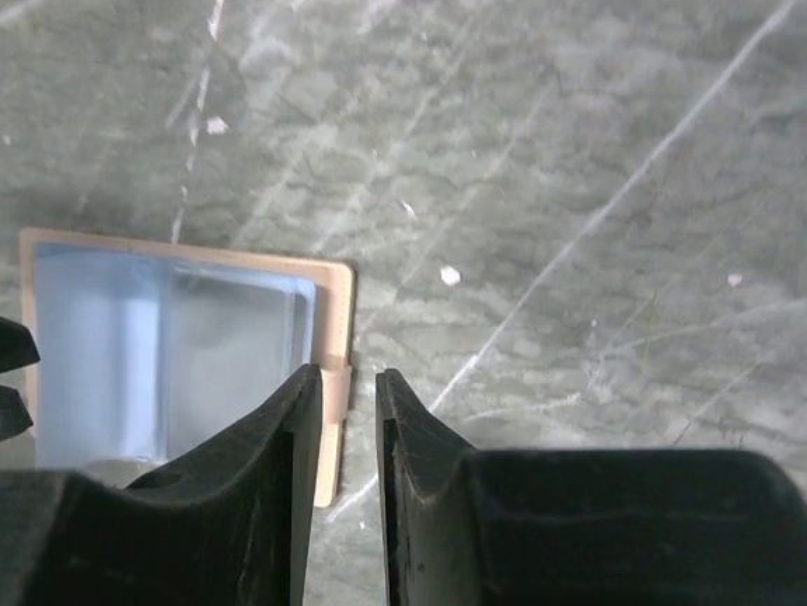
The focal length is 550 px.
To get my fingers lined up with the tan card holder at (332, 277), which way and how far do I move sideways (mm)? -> 12 millimeters to the left
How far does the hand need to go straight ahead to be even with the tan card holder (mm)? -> Roughly 68 millimeters
